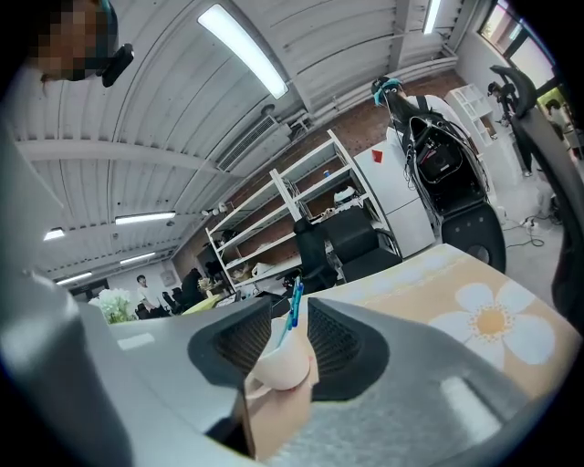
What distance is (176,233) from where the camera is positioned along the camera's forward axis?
390.4 cm

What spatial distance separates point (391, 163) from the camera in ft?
4.403

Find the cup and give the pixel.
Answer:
(281, 361)

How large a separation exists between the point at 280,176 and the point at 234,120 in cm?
111.2

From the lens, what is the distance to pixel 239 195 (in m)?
3.044

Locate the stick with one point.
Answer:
(293, 302)

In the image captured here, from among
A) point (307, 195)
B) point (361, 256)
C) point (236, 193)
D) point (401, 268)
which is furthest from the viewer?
point (236, 193)

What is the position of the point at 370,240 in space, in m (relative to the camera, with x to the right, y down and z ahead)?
(0.821, 0.105, 1.284)

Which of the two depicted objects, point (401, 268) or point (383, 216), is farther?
point (383, 216)

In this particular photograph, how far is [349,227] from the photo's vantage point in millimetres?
1380

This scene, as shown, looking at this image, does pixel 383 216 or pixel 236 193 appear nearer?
pixel 383 216

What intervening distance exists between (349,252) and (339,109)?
7.359 feet

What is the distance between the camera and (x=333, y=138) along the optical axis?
1532 mm

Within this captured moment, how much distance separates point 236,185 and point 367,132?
2.766 m

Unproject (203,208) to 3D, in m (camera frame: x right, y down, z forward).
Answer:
(-2.416, -0.613, 3.529)

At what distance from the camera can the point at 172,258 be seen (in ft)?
15.304

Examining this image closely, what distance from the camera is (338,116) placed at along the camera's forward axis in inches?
77.30

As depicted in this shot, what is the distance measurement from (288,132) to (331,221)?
169.1cm

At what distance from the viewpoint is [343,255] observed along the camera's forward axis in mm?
1355
